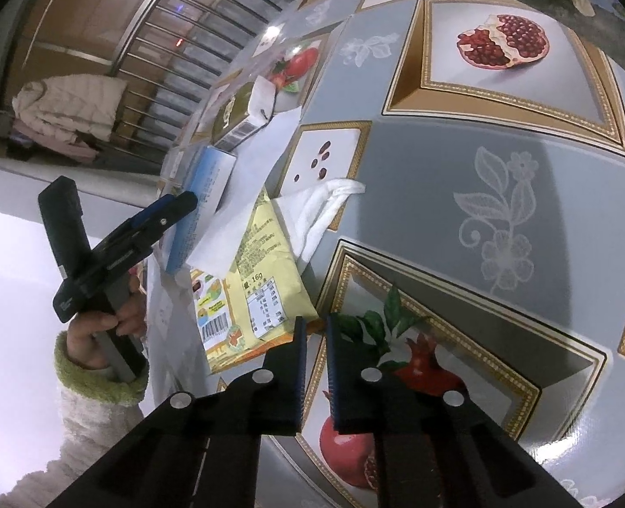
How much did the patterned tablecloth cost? Can't tell from the photo
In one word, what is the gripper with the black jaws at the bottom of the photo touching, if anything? Unsure
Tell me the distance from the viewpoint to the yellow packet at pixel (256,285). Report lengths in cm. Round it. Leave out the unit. 16
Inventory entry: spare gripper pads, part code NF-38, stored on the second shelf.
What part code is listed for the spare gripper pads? NF-38
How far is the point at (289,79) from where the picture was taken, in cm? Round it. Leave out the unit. 22
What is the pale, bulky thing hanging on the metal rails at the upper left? It looks like a cream-coloured padded jacket or similar garment.
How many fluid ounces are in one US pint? 16 US fluid ounces
